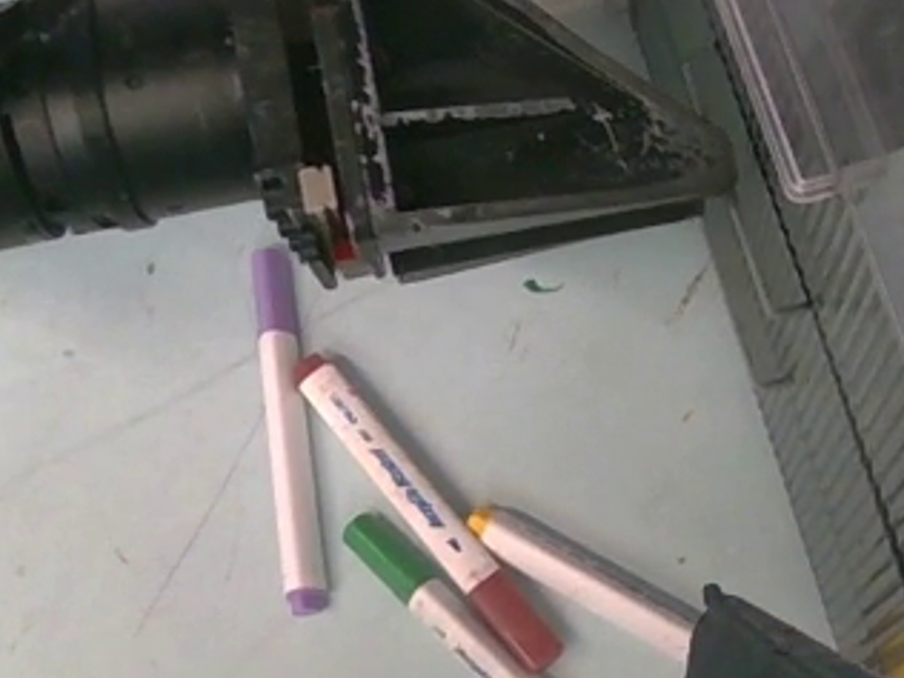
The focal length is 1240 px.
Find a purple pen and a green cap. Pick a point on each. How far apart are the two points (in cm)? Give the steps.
Purple pen: at (304, 590), depth ≈ 37.8 cm
Green cap: at (381, 547), depth ≈ 37.5 cm
Difference in the image plane ≈ 2.7 cm
Depth difference = 37.8 − 37.5 = 0.3 cm
Distance = √(difference in the image plane² + depth difference²) = √(2.7² + 0.3²) = 2.7 cm
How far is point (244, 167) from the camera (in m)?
0.278
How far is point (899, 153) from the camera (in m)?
0.219
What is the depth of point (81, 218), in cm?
29.0
